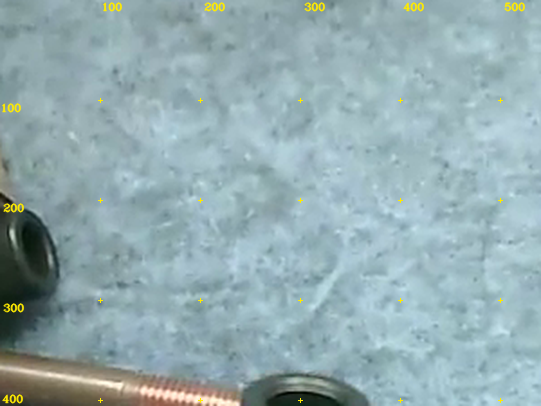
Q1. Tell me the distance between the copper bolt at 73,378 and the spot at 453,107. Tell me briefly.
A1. Best guess: 3.7 inches.

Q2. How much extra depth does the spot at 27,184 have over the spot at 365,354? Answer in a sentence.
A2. It's 1.1 inches farther away.

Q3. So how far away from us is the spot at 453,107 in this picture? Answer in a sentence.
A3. I'd estimate 6.6 inches.

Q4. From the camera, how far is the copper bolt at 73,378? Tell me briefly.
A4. 6.3 inches or so.

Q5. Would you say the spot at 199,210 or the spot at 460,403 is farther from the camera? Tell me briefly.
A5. Farther: the spot at 199,210

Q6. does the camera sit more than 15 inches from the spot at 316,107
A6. no

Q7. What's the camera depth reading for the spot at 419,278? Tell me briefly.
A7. Close to 6.3 inches.

